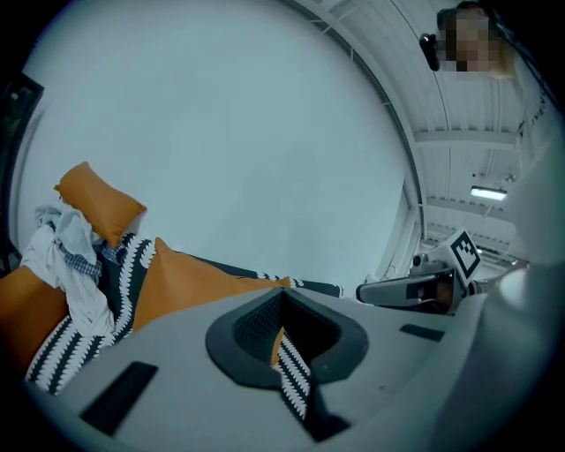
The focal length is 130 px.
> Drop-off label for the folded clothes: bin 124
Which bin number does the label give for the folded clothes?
The label gives bin 124 for the folded clothes.
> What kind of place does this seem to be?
A large indoor space with a high metal ceiling
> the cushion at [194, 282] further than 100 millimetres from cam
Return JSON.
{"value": true}
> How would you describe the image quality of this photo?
It is a wide fisheye view with a bluish tint, curved distortion and dark corners.
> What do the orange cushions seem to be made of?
Fabric or a leather-like material
